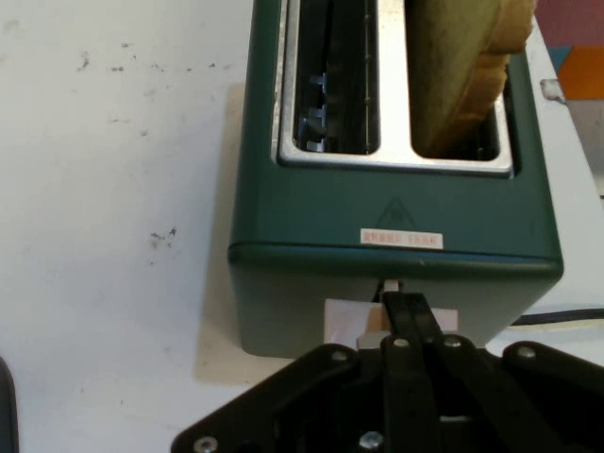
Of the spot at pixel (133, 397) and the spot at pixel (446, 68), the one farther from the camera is the spot at pixel (133, 397).
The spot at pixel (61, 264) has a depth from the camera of 370 mm.
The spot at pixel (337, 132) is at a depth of 331 mm.
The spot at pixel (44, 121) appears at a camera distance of 420 mm.
